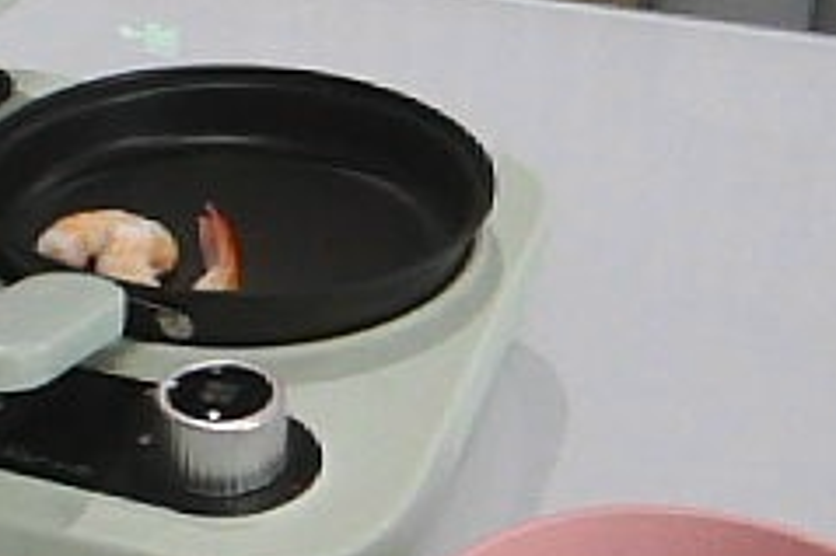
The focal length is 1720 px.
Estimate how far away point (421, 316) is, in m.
0.484
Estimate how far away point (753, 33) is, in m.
0.865
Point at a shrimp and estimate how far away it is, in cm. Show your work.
Pixel: (117, 243)
Edges: (51, 227), (176, 260)
Span in the image = √((176 - 51)² + (260 - 227)²) = 129 px
Physical span ≈ 4.0 cm
Depth = focal length × physical span / span in the image = 1720 × 4.0 / 129 = 53.3 cm
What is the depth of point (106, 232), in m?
0.511
